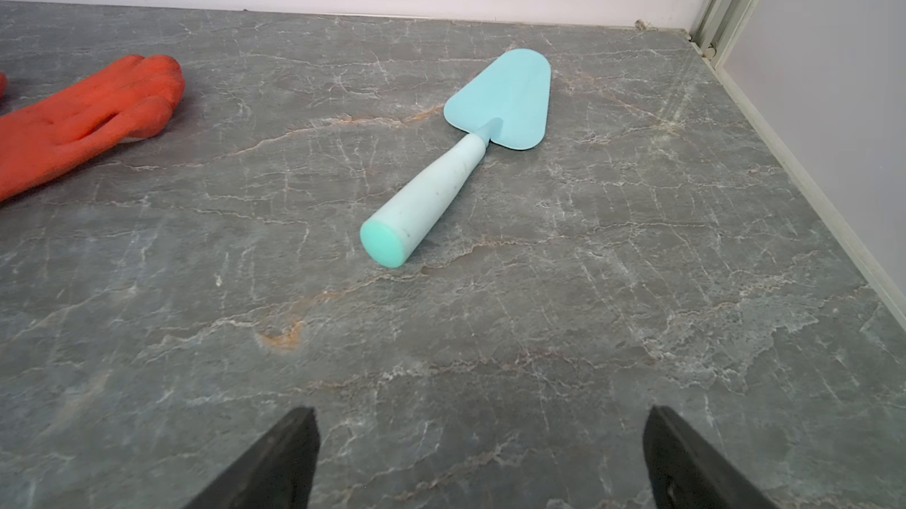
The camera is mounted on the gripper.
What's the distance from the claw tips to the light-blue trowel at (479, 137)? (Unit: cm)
17.9 cm

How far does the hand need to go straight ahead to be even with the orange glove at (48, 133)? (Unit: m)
0.163 m

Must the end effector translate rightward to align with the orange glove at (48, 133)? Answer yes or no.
No

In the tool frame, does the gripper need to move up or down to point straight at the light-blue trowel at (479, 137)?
Up

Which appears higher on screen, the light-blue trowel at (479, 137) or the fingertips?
The light-blue trowel at (479, 137)

